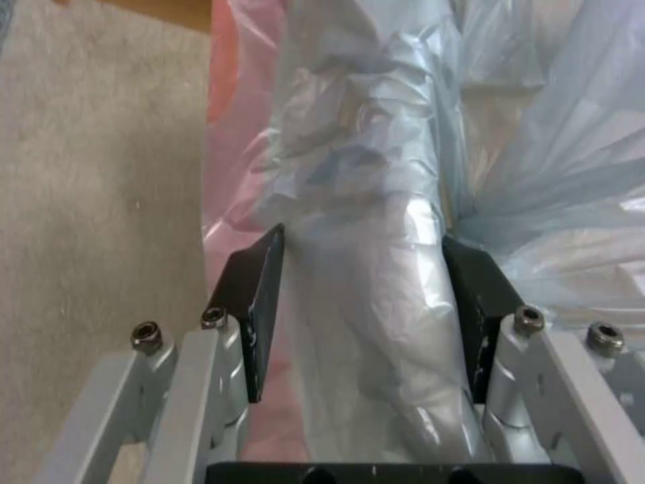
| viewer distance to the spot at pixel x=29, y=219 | 0.290 m |
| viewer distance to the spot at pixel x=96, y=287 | 0.295 m |
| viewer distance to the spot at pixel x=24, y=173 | 0.296 m |
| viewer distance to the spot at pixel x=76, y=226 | 0.301 m |
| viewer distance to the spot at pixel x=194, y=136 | 0.356 m |
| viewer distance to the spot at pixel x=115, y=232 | 0.310 m |
